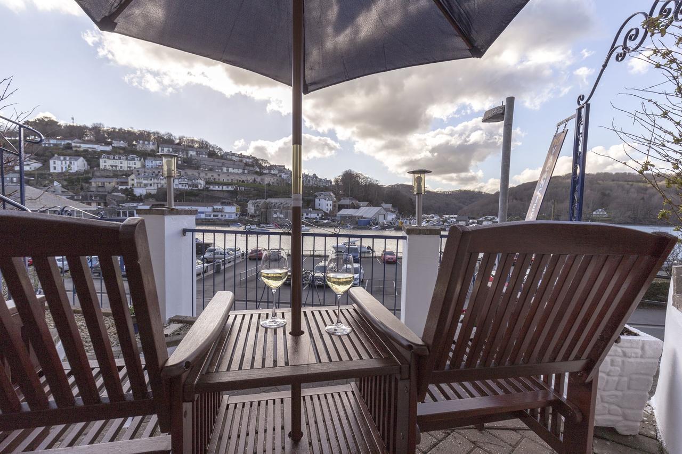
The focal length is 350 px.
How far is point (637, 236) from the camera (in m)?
0.803
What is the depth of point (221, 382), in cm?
74.0
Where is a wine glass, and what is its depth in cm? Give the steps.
Pixel: (339, 286)
Opposite edges: (338, 335), (340, 252)
Span in pixels = sqrt((340 - 338)**2 + (335 - 252)**2) = 83 px
Actual span ~ 23.3 cm
Distance = focal length * actual span / span in pixels = 350 * 23.3 / 83 = 98.3 cm
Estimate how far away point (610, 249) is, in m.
0.802
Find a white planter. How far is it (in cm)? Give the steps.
Pixel: (626, 381)
Opposite edges: (614, 427), (641, 332)
Span in pixels = sqrt((641 - 614)**2 + (427 - 332)**2) = 99 px
Actual span ~ 34.1 cm
Distance = focal length * actual span / span in pixels = 350 * 34.1 / 99 = 120.6 cm
